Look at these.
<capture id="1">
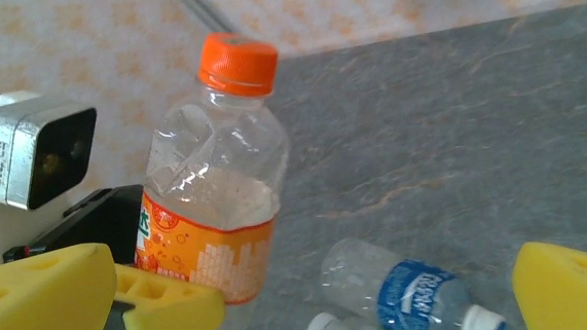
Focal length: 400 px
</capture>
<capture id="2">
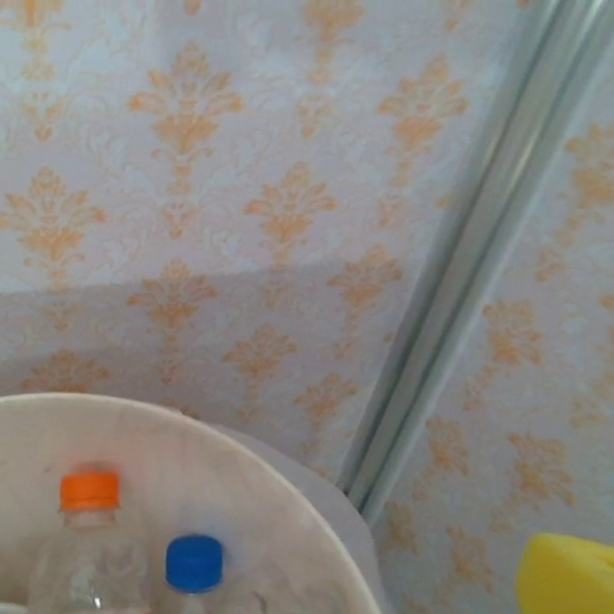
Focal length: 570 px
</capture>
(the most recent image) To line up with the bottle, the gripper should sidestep left.
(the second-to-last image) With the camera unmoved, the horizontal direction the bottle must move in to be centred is left.
